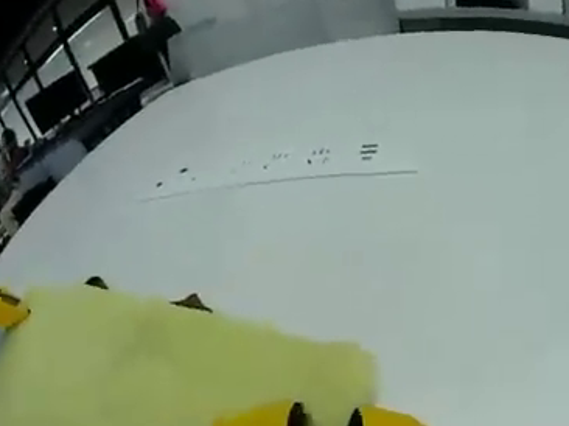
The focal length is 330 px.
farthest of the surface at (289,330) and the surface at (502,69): the surface at (502,69)
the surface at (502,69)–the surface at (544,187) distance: 11.6 in
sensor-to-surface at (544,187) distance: 6.7 in
